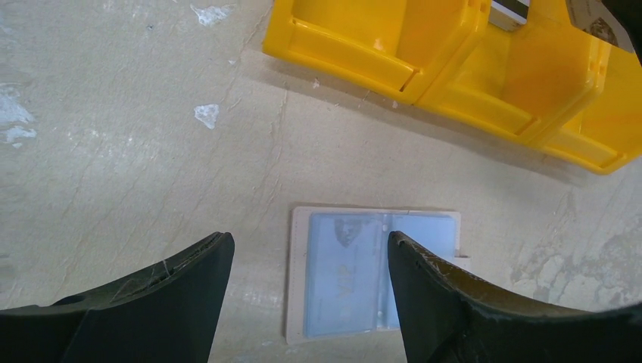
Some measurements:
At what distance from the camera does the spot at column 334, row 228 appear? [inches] 10.1 in
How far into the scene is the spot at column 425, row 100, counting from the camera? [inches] 9.6 in
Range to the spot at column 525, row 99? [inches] 11.3 in
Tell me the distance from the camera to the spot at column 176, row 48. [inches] 8.5 in
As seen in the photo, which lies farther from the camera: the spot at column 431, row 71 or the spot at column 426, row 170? the spot at column 426, row 170
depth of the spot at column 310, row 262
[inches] 9.8 in
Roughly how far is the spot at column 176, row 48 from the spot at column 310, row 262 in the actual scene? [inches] 7.0 in
